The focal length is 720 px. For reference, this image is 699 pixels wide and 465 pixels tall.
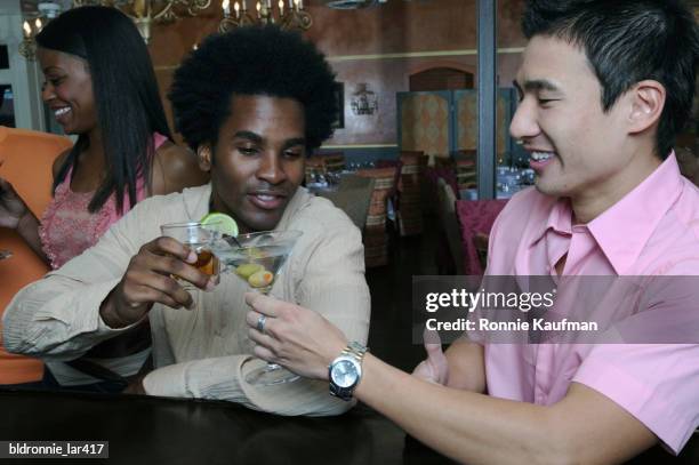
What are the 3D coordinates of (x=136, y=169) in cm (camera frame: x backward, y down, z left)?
(-219, -19, 65)

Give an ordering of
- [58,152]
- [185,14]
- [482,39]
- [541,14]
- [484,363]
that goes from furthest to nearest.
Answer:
[185,14] → [482,39] → [58,152] → [484,363] → [541,14]

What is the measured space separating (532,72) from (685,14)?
0.92 feet

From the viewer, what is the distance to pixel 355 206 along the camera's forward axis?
7.20 metres

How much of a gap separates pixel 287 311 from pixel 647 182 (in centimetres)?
67

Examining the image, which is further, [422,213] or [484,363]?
[422,213]

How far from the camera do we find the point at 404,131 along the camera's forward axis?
15367 mm

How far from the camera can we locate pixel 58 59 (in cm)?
220

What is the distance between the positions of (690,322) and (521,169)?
278 inches

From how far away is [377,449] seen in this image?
1185mm

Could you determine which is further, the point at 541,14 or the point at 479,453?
the point at 541,14

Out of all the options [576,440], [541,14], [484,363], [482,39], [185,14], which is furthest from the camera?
[185,14]

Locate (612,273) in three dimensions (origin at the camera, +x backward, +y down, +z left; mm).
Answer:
(-1272, 73, -467)

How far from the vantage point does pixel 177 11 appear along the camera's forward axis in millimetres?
8188

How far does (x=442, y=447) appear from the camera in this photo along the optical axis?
1109mm

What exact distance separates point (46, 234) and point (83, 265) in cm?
52

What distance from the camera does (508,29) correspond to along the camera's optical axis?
44.3ft

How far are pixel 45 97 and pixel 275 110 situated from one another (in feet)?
3.19

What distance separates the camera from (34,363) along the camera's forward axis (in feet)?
6.66

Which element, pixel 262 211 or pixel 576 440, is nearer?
pixel 576 440

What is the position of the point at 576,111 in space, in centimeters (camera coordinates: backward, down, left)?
(-126, -21, -40)

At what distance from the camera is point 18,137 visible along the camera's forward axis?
2.38 meters

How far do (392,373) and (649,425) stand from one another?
40cm
